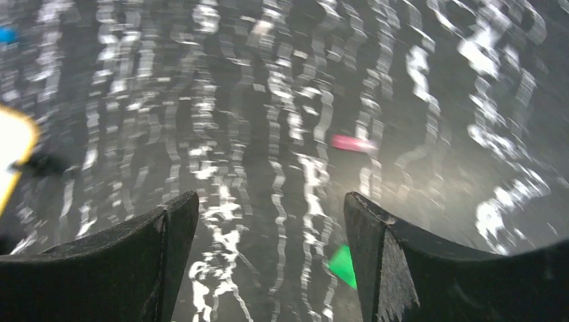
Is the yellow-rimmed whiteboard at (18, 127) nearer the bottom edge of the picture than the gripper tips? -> no
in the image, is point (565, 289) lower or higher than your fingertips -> lower
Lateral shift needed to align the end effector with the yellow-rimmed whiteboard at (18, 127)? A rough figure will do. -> left: 35 centimetres
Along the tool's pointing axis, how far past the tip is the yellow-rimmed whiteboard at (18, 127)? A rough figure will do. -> about 21 centimetres
